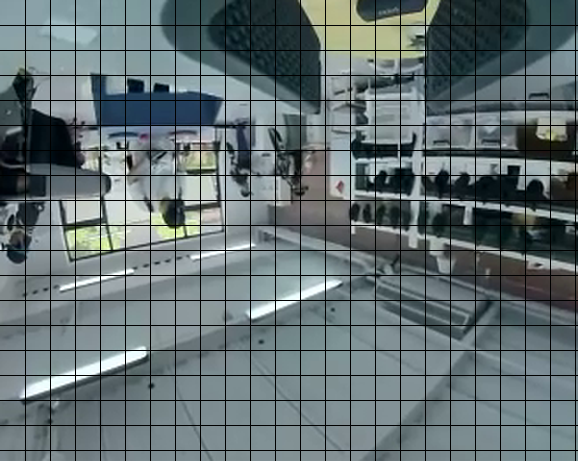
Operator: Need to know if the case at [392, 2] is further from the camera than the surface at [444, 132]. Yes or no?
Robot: No
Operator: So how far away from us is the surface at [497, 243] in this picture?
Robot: 1.97m
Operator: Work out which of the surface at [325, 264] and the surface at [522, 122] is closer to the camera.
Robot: The surface at [522, 122]
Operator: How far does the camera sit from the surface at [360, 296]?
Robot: 3.69m
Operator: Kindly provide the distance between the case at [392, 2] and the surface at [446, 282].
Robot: 3.49m
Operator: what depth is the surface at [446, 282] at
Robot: 3.12m
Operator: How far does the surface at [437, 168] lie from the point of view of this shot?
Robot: 2.46m
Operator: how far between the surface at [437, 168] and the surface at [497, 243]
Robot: 1.02m
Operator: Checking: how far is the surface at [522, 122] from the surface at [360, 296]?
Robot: 3.01m
